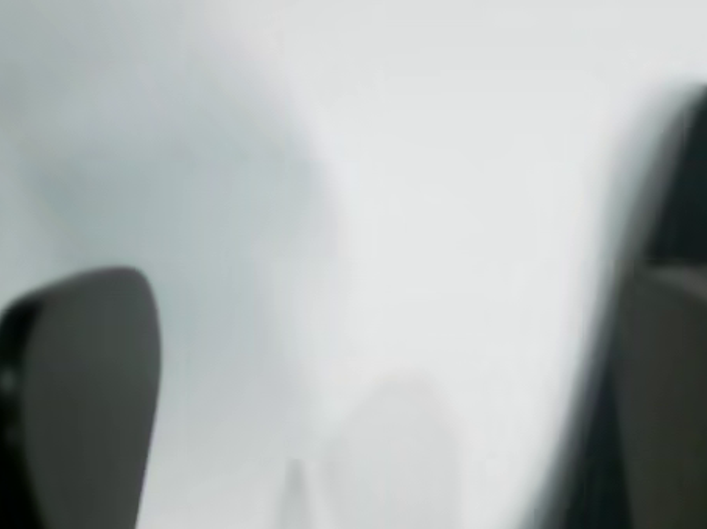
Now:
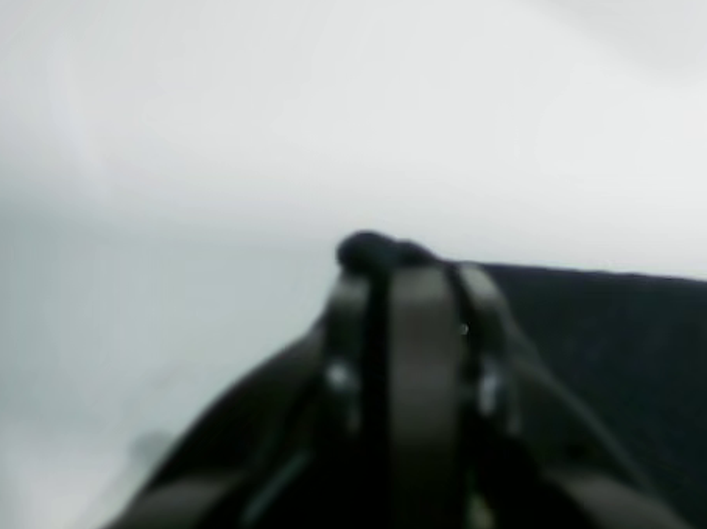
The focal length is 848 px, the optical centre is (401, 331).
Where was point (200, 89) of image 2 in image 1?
[543, 121]
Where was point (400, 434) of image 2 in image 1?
moved
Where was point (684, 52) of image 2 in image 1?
out of view
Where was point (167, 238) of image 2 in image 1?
[502, 285]
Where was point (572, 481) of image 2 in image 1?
on the gripper
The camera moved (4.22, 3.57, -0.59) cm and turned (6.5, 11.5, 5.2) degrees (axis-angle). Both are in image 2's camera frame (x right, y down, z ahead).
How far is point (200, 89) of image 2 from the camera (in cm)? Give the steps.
Match in image 1: (543, 121)
Lens distortion: small
With the camera's turn undone = (543, 121) rotated by (-6.5, -11.5, -5.2) degrees = (356, 219)
Disparity in x = 356 - 200 = 156 px
Pixels from centre = 356 - 401 = -45 px
Depth = (focal length * move right - pixels from centre * move ahead) / disparity = (848 * 4.22 - (-45) * (-0.59)) / 156 = (3578.56 - 26.55) / 156 = 3552.01 / 156 = 22.8 cm
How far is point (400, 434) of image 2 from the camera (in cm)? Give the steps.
Match in image 1: it moved, so can't triangulate
Estimated depth ~ 9.9 cm
